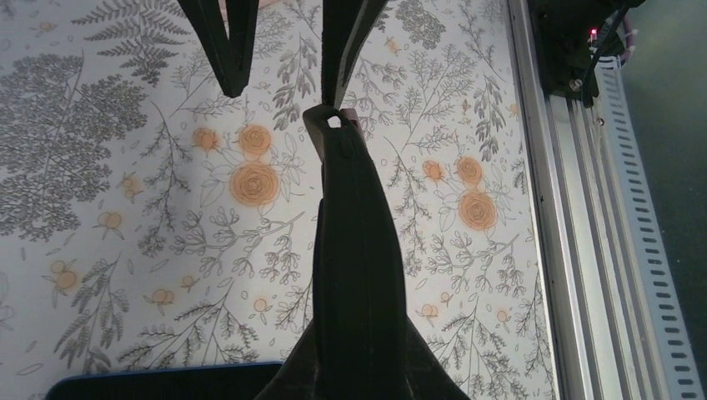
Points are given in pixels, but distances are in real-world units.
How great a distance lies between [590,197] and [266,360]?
35.1cm

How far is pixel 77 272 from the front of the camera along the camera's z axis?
245 millimetres

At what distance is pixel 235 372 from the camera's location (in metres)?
0.241

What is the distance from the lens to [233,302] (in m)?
0.262

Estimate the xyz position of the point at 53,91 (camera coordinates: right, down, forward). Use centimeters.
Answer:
(-23.7, -8.5, 28.0)

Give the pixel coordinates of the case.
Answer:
[171, 385]

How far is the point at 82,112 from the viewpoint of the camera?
280 millimetres

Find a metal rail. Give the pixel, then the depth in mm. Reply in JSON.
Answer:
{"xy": [575, 250], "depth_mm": 349}

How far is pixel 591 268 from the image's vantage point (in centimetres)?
34.6

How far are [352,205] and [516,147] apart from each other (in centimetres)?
35.0

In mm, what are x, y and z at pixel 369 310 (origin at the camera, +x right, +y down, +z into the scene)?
(3, 20, 64)

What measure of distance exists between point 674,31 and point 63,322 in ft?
2.401

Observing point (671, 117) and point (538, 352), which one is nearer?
point (538, 352)

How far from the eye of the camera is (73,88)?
0.285 metres

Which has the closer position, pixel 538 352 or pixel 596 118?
pixel 538 352

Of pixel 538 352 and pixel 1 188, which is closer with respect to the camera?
pixel 1 188

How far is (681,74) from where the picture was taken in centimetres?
45.8

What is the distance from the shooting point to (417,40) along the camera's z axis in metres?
0.390

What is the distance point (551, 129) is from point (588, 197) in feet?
0.268
